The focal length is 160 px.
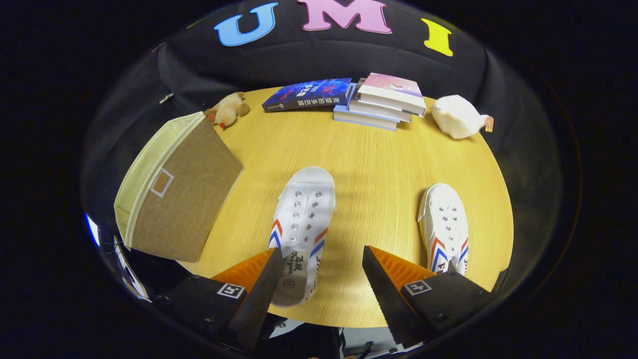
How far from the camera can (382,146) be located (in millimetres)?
337

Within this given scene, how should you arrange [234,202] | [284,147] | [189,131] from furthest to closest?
[284,147] > [234,202] > [189,131]

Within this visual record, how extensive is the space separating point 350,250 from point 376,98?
1.180 ft

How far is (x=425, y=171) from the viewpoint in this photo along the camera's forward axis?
0.287 meters

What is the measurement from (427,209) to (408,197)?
2.10 inches

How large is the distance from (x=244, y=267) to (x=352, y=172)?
0.832 feet

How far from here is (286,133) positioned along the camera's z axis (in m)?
0.395

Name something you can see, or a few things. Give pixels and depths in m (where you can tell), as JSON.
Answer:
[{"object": "wooden table", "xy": [379, 164], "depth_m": 0.308}, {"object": "brown plush toy", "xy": [227, 110], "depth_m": 0.431}, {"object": "dark blue book", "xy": [309, 93], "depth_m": 0.392}, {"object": "storage box", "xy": [182, 199]}, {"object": "white plush toy", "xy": [456, 117]}]

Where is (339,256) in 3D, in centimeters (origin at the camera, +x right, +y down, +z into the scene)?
(2.4, 11.9, 21.9)

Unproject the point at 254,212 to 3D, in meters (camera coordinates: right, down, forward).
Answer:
(-0.123, 0.055, 0.273)

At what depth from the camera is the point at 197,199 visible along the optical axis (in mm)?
219

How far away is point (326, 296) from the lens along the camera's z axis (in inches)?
7.20

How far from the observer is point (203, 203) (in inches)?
9.25

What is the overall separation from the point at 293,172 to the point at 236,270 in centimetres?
24.7

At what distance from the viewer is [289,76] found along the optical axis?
0.594 m

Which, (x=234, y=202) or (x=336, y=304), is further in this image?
(x=234, y=202)

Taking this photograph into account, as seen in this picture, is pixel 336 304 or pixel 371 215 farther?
pixel 371 215

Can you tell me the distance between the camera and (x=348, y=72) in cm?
54.3
